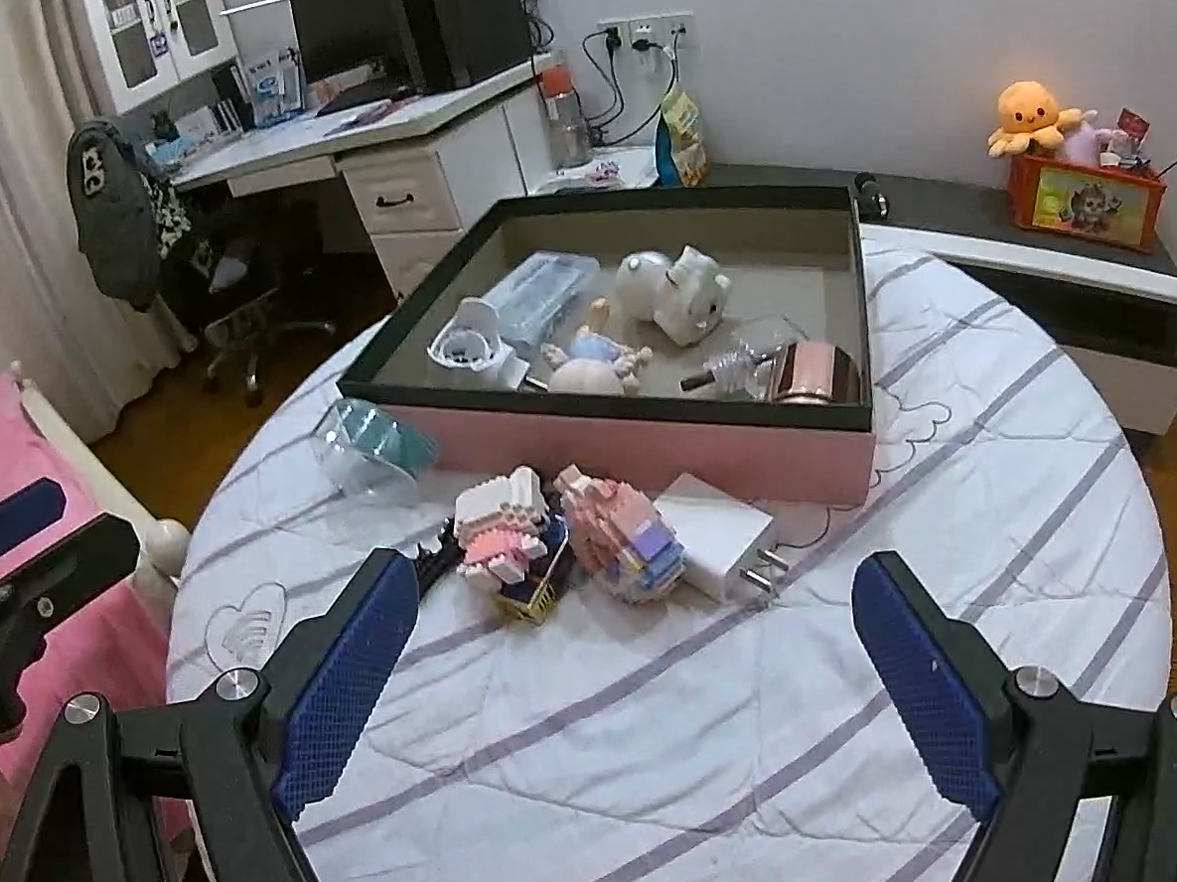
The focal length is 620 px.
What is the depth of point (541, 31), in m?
1.369
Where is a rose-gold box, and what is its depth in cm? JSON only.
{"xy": [789, 250], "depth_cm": 42.8}
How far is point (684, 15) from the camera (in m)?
1.218
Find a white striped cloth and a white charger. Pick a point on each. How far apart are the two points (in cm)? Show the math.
White striped cloth: pixel (689, 798), depth ≈ 18.1 cm
White charger: pixel (722, 532), depth ≈ 24.9 cm
Difference in the image plane ≈ 8.6 cm
Depth difference = 24.9 - 18.1 = 6.8 cm
Straight-line distance = √(difference in the image plane² + depth difference²) = √(8.6² + 6.8²) = 11.0 cm
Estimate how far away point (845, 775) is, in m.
0.176
